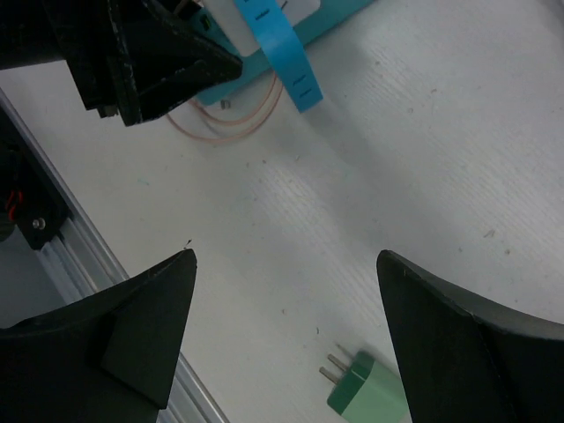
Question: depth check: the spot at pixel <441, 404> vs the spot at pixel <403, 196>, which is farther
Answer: The spot at pixel <403, 196>.

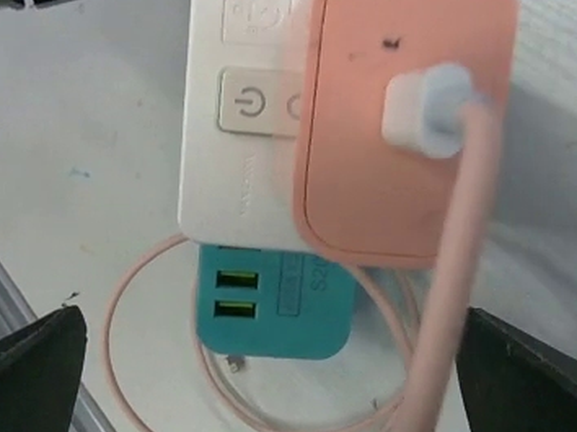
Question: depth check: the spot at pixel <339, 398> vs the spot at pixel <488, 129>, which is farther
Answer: The spot at pixel <339, 398>.

